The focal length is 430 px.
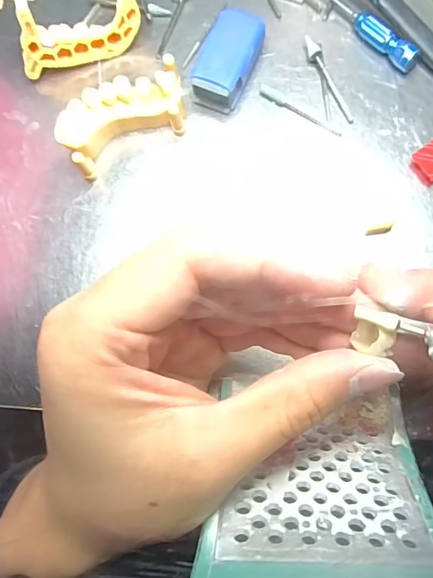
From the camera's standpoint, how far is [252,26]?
0.710ft

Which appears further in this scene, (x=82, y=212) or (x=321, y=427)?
(x=82, y=212)

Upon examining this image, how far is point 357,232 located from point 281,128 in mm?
65

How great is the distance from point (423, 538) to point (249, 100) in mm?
201

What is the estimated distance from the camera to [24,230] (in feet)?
0.709

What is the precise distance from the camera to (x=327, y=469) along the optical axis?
0.485 feet

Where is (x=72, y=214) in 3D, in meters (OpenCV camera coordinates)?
(-0.067, -0.034, 0.217)

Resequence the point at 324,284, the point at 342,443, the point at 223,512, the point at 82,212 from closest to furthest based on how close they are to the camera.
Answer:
1. the point at 324,284
2. the point at 223,512
3. the point at 342,443
4. the point at 82,212

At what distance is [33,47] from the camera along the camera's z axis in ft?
0.732

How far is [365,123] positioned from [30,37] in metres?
0.161

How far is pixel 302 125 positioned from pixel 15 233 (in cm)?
14.7

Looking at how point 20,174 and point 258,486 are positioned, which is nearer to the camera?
point 258,486

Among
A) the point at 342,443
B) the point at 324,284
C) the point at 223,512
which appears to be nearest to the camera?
the point at 324,284

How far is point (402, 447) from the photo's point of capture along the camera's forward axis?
0.500ft

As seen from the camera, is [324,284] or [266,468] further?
[266,468]

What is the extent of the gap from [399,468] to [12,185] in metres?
0.212

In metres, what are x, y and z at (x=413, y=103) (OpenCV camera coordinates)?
(0.098, -0.091, 0.213)

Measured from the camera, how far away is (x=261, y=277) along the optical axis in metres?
0.111

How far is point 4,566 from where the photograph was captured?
0.475 feet

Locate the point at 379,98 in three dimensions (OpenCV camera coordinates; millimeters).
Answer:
(81, -93, 215)

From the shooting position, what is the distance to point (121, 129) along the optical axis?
219mm

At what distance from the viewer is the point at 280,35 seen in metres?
0.230
